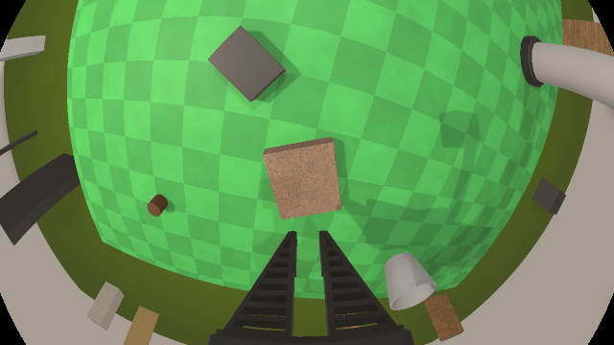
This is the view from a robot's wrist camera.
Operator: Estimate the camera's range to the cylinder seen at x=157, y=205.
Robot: 22 centimeters
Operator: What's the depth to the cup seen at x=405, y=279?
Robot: 25 centimeters
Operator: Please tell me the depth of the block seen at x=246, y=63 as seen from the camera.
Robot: 16 centimeters
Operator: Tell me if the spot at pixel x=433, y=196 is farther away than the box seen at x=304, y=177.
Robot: yes
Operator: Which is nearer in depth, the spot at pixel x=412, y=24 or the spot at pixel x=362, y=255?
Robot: the spot at pixel x=412, y=24
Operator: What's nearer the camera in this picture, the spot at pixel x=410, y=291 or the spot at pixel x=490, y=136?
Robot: the spot at pixel x=490, y=136
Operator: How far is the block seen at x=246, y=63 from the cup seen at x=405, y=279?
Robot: 34 centimeters
